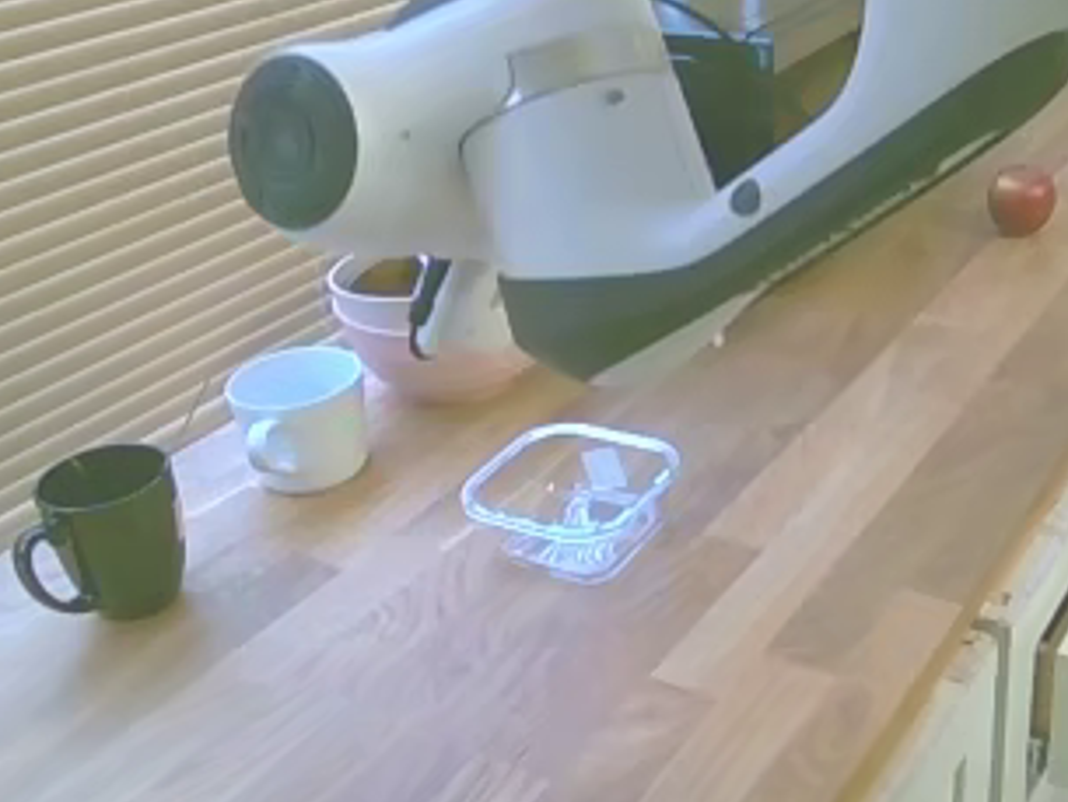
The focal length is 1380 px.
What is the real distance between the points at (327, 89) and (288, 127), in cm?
2.4
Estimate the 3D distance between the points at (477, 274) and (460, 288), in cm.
1.2
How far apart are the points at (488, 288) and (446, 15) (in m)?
0.217
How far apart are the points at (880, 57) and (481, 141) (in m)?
0.175
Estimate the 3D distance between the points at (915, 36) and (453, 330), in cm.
34.9
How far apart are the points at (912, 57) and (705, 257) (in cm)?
11.2
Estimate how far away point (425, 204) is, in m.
0.566
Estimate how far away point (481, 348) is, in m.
0.759
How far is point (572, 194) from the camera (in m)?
0.532
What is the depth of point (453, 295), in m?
0.711
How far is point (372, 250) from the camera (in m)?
0.578
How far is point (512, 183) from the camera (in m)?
0.541
